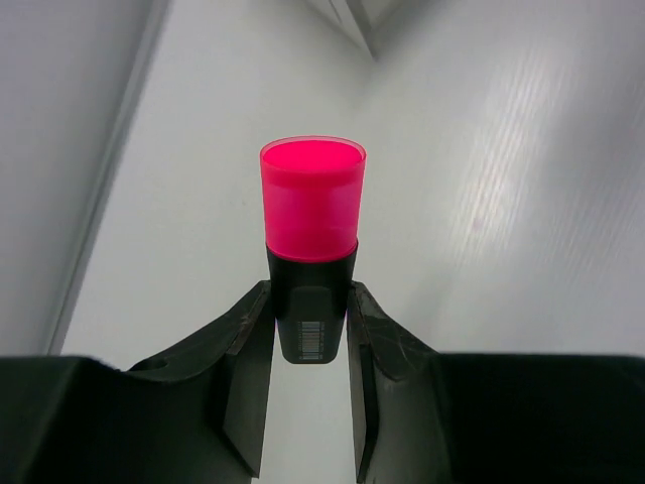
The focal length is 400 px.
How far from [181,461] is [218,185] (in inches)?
15.81

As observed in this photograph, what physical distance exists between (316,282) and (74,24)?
21.10 inches

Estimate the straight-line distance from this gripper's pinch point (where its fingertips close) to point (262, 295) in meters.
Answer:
0.028

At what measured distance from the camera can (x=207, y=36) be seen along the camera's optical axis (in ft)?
1.512

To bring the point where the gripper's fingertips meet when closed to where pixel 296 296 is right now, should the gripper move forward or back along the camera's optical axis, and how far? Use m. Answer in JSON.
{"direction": "back", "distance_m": 0.024}

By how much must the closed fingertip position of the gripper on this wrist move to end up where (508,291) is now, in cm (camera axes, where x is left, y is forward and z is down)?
(-15.5, 17.0, 2.0)

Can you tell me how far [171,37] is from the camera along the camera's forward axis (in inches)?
18.96

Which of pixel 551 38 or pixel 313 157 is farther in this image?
pixel 551 38

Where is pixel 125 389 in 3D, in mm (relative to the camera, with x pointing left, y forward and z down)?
(22, 44, 16)

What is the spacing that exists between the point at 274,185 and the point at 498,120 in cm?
30.1

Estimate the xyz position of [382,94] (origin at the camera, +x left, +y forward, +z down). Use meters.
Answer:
(-0.055, 0.374, -0.146)

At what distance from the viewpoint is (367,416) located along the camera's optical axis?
0.069m

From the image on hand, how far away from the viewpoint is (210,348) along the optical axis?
0.275 ft

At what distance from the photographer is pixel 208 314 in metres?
0.427

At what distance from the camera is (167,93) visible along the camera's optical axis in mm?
476

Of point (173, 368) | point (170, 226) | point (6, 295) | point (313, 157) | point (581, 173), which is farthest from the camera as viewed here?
point (6, 295)

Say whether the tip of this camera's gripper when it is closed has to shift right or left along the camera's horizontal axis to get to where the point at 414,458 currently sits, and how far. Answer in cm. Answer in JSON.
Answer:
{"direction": "right", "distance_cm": 1.7}

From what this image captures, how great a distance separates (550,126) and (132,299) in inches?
18.50

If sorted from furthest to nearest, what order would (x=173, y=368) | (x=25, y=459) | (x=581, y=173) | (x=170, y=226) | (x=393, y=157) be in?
(x=170, y=226), (x=393, y=157), (x=581, y=173), (x=173, y=368), (x=25, y=459)

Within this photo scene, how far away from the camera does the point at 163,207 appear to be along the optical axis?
18.23 inches

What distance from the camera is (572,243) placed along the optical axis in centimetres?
30.5

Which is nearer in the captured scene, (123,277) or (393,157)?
(393,157)

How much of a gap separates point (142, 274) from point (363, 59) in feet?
1.130

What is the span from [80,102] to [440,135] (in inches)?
17.83

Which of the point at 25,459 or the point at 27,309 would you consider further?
the point at 27,309

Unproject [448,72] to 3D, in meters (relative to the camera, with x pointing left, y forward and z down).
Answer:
(-0.111, 0.352, -0.158)

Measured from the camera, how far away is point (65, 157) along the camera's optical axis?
1.661 feet
